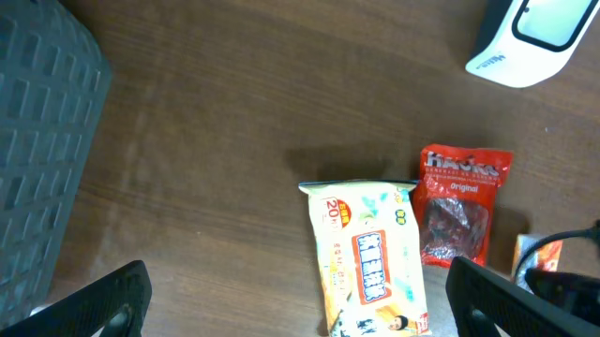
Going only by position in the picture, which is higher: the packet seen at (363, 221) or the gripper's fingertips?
In the picture, the packet seen at (363, 221) appears higher than the gripper's fingertips.
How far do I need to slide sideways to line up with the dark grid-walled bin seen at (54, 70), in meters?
Something like 0.193 m to the left.
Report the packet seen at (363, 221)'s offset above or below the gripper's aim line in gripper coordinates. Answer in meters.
The gripper's vertical error to the packet seen at (363, 221), expressed in its own frame, is 0.131 m down.
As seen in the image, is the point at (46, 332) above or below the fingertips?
The point at (46, 332) appears below the fingertips in the image.
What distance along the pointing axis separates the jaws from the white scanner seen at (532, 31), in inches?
It's 11.3 in.
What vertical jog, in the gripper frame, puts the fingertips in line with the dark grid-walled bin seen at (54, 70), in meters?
Move the gripper 0.038 m up.
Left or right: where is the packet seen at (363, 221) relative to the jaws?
right
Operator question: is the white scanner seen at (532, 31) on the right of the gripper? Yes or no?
yes
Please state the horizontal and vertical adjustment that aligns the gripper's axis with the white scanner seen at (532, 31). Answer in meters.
Move 0.250 m to the right and 0.063 m up.
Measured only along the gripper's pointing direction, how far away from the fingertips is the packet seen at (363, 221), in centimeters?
The packet seen at (363, 221): 21.1 cm.
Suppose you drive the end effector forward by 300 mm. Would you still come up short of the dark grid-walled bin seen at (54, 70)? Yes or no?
no
